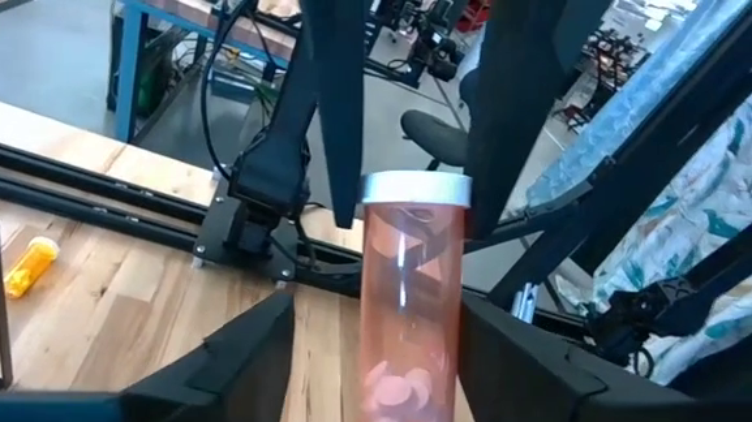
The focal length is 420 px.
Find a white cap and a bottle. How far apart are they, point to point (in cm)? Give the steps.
White cap: at (439, 188), depth ~ 9.7 cm
Bottle: at (417, 201), depth ~ 9.7 cm
Gap across the image ~ 0.6 cm
Depth gap = 9.7 - 9.7 = 0.0 cm
Straight-line distance = sqrt(gap across the image**2 + depth gap**2) = sqrt(0.6**2 + 0.0**2) = 0.6 cm
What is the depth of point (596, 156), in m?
2.813
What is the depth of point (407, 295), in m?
0.097
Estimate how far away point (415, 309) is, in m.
0.097
